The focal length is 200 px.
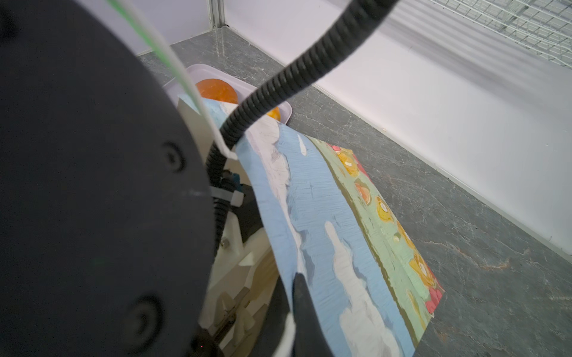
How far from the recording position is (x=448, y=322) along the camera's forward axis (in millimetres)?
308

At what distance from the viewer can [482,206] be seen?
440mm

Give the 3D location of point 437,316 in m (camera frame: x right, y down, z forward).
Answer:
(0.230, 0.211, 0.310)

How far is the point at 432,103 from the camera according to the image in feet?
1.425

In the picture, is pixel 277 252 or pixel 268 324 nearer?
pixel 268 324

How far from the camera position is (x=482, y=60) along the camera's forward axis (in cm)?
35.8

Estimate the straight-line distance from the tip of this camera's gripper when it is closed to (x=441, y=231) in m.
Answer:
0.422

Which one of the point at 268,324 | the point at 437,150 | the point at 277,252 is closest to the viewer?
the point at 268,324

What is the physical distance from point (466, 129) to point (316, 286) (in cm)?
49.8

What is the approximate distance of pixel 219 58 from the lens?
53.9 centimetres

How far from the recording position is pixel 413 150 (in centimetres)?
48.9

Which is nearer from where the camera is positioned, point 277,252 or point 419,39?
point 277,252

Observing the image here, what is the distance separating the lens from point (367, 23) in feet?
0.174

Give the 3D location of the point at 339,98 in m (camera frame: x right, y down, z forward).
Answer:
(0.135, -0.185, 0.540)

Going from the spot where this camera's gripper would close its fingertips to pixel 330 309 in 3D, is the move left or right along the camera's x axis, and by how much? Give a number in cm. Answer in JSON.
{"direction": "right", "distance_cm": 2.4}

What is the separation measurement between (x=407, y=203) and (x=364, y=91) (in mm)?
273

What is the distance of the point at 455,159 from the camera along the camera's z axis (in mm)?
466

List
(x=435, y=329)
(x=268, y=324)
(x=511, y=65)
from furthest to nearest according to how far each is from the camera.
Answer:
(x=511, y=65), (x=435, y=329), (x=268, y=324)

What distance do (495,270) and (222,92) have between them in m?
0.608

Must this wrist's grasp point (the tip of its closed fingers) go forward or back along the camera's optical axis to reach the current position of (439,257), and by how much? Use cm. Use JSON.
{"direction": "forward", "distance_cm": 26.6}

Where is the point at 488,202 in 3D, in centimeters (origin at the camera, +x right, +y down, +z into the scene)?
(44.9, 6.5, 45.0)

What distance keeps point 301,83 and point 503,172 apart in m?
0.577

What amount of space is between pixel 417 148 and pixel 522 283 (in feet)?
0.980

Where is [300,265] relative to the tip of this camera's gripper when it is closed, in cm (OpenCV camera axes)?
(0.6, -0.8, 0.2)

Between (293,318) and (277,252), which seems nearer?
(293,318)

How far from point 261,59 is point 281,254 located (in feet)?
1.941

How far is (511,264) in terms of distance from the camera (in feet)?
1.248
